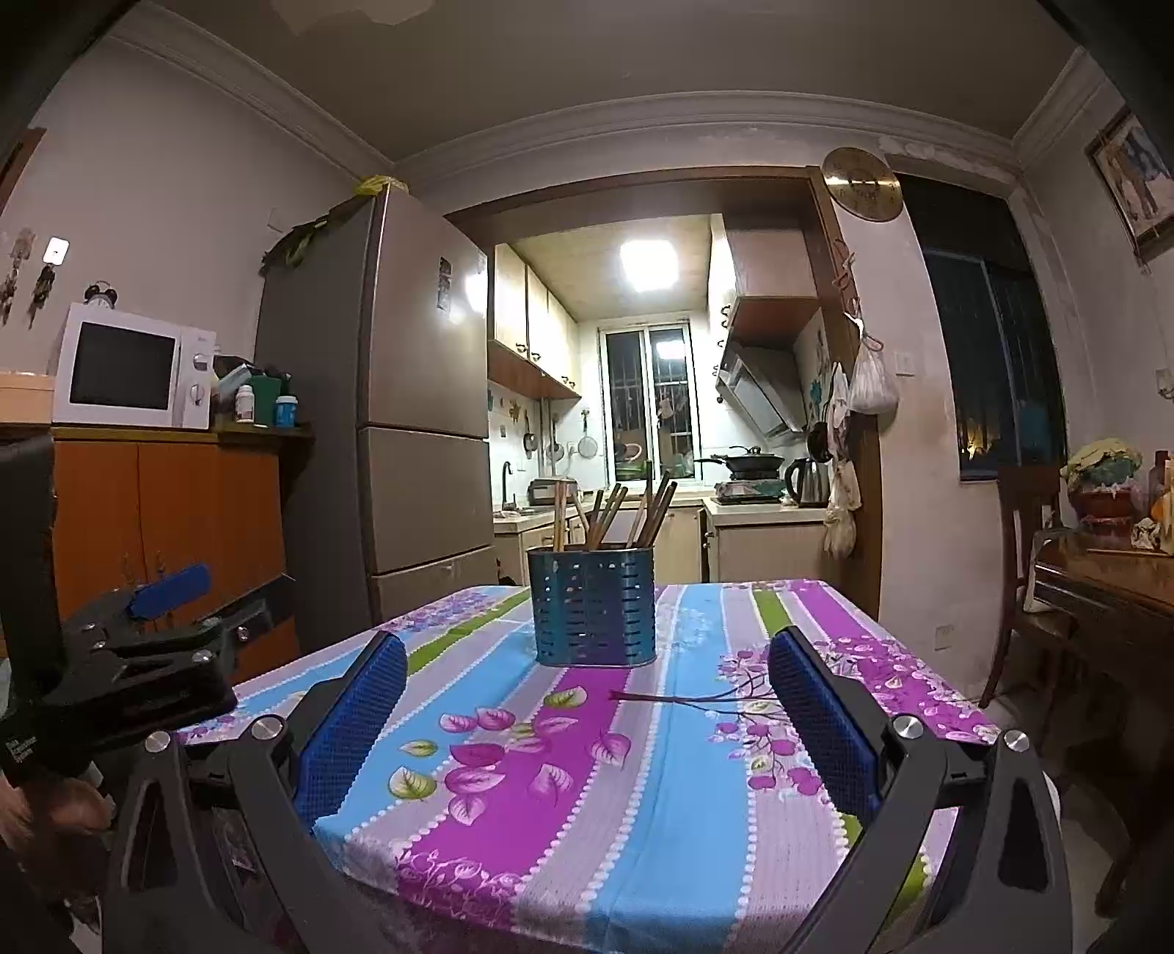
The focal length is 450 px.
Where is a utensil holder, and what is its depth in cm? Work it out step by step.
Pixel: (593, 601)
Opposite edges: (533, 608), (654, 606)
Size in pixels = sqrt((654 - 533)^2 + (608 - 606)^2) = 121 px
Physical size: about 14.4 cm
Depth = focal length * physical size / size in pixels = 450 * 14.4 / 121 = 53.6 cm
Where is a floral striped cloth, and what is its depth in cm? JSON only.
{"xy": [527, 800], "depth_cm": 26.2}
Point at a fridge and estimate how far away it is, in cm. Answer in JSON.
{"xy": [373, 316], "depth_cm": 96.5}
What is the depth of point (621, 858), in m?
0.199
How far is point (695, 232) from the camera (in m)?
2.229
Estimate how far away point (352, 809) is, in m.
0.228
